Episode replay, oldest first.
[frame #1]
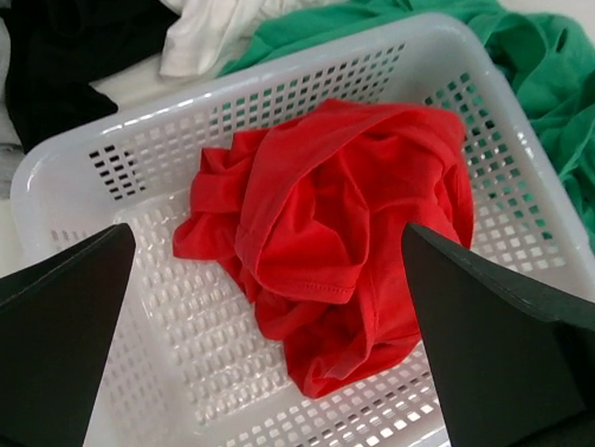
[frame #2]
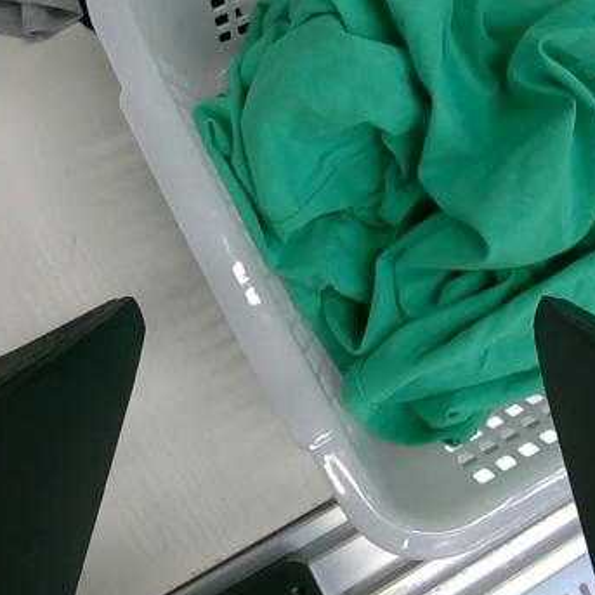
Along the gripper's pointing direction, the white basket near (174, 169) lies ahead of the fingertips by nine centimetres.
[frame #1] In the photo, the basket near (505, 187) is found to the right of the gripper.
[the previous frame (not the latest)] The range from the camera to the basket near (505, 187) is thirty-six centimetres.
